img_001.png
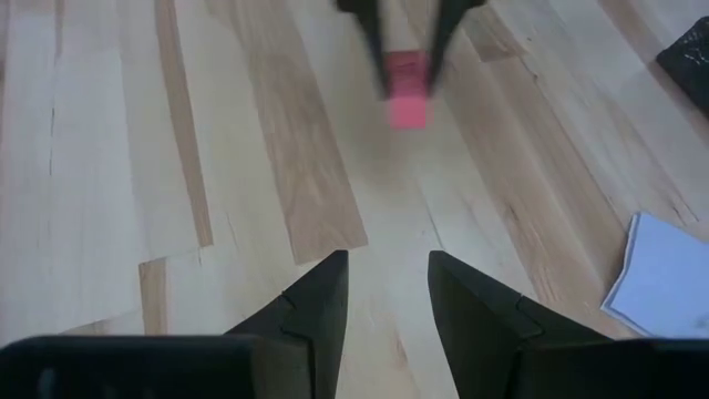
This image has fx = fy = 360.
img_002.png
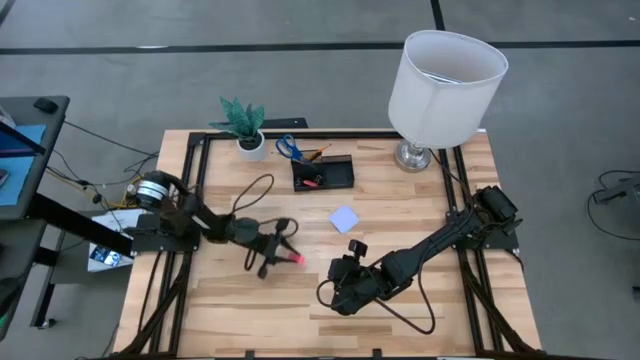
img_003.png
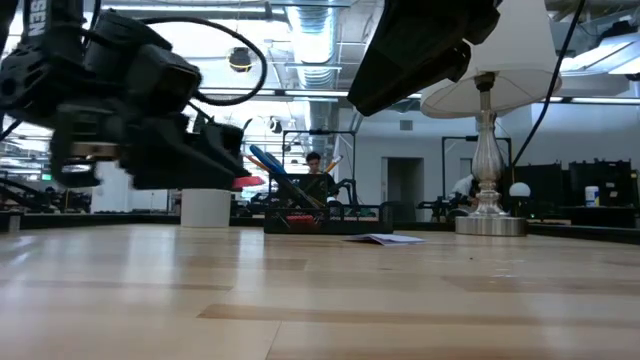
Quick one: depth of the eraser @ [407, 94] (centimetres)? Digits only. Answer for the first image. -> 18.0
